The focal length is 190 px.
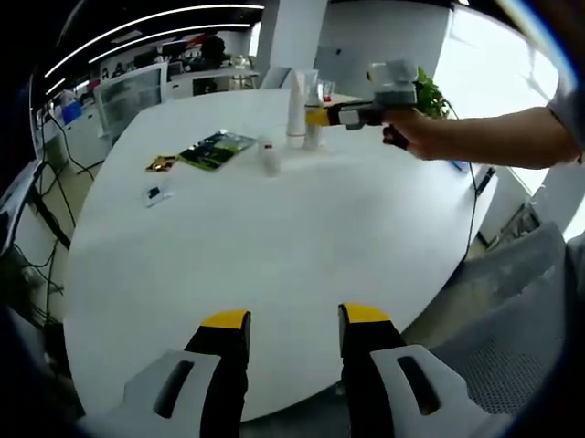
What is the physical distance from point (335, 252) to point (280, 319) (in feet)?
0.368

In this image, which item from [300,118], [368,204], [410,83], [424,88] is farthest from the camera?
[424,88]

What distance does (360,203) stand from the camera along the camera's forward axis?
31.9 cm

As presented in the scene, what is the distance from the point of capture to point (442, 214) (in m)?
0.346

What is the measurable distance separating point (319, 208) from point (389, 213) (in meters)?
0.131

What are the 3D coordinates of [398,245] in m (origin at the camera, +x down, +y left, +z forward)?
(0.041, -0.159, 0.268)

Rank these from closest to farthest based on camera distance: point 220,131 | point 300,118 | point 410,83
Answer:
1. point 410,83
2. point 300,118
3. point 220,131

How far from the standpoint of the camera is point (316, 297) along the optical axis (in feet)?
0.654

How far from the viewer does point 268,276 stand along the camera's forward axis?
209mm

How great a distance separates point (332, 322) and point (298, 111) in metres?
0.366

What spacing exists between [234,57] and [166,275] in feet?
18.957

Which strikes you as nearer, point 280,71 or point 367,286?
point 367,286

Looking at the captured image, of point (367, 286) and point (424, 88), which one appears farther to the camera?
point (424, 88)

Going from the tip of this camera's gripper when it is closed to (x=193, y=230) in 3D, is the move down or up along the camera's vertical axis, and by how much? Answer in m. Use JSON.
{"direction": "up", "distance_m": 0.035}

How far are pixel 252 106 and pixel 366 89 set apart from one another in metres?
2.491

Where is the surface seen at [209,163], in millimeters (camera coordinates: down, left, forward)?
(-106, 166, 337)

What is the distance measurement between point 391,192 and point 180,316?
0.407 m

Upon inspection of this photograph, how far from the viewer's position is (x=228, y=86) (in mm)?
3505

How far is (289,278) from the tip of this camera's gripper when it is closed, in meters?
0.089

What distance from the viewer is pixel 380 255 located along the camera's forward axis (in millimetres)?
250

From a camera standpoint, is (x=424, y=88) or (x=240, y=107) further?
(x=424, y=88)

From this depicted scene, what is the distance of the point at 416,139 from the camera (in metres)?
0.224

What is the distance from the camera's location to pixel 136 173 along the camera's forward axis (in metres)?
0.297

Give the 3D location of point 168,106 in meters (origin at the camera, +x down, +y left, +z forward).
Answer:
(-0.523, 0.592, 0.642)

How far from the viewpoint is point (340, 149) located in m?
0.456

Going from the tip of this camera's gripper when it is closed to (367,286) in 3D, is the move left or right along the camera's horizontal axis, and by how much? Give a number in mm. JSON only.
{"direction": "right", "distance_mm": 90}

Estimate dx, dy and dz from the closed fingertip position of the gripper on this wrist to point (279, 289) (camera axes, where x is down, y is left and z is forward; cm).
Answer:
(2.7, 1.6, 7.6)
